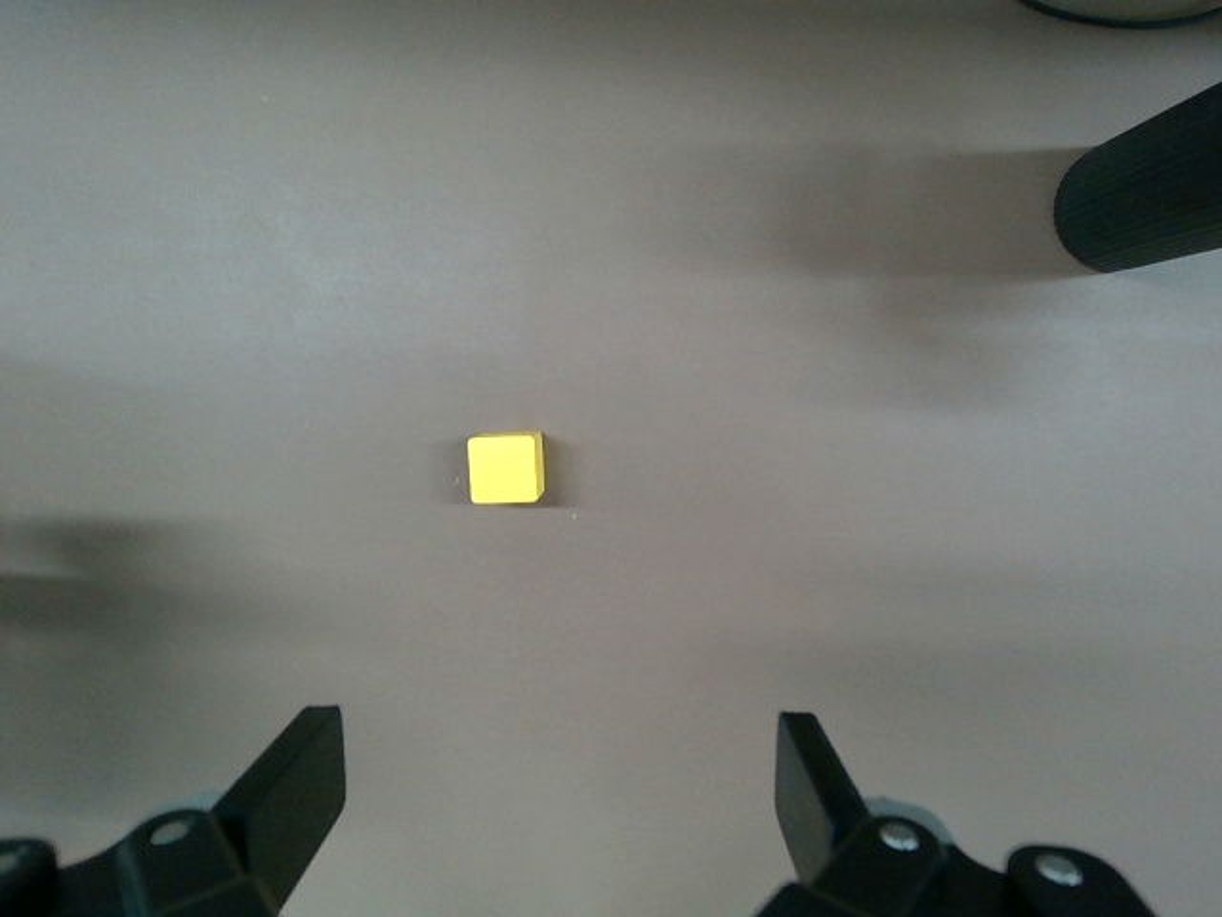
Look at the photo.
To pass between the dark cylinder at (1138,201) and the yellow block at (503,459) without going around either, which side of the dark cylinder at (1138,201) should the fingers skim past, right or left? Left.
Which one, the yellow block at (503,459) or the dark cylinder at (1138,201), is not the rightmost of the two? The yellow block.
